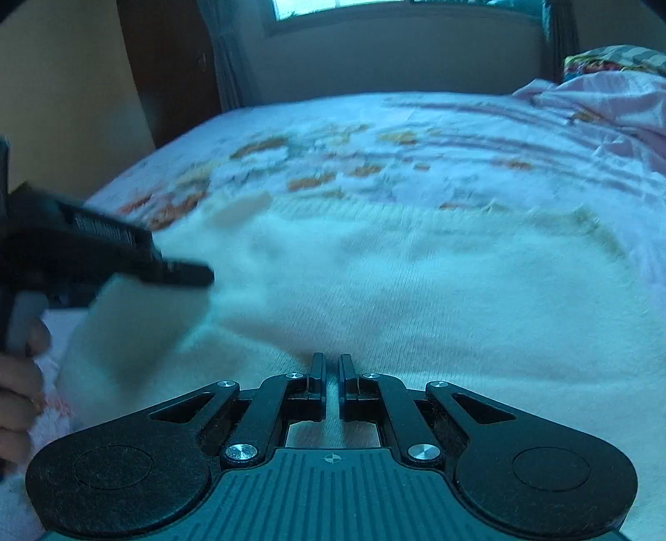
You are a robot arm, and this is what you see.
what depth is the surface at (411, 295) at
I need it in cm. 19 centimeters
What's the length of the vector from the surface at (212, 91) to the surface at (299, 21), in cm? 76 centimeters
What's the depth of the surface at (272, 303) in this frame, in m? 0.20 meters
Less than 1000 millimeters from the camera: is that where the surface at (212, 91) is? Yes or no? no
